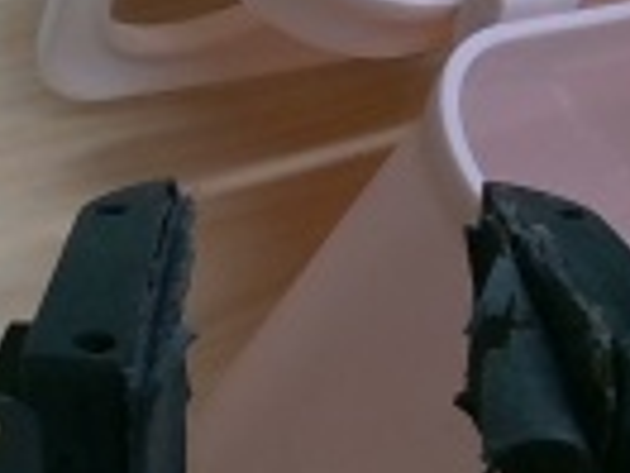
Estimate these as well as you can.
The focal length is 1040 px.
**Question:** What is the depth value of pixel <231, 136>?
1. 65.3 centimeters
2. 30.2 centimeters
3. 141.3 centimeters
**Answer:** 2.

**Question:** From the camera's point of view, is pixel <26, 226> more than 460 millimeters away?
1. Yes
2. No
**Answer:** 2.

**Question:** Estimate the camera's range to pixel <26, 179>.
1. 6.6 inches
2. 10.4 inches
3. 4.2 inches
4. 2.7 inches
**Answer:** 2.

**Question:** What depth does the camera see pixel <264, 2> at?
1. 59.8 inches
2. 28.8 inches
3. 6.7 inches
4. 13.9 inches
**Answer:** 3.

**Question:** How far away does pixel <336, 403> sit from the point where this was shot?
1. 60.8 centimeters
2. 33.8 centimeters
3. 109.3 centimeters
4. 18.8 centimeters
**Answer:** 4.

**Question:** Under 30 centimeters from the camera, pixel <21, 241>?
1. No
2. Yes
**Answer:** 2.

